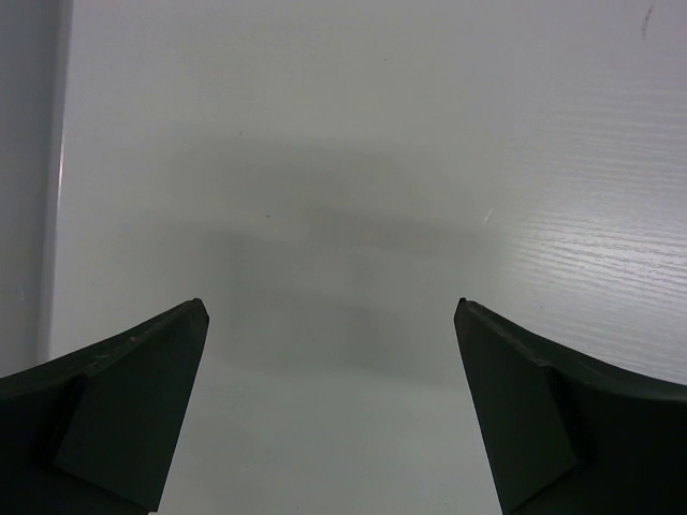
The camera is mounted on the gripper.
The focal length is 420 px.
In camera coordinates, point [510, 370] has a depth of 10.3 cm.
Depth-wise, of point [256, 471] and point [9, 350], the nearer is point [256, 471].
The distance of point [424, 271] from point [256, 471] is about 16.5 cm.
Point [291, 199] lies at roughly 24.4 cm from the camera.
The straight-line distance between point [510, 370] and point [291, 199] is 17.1 cm.
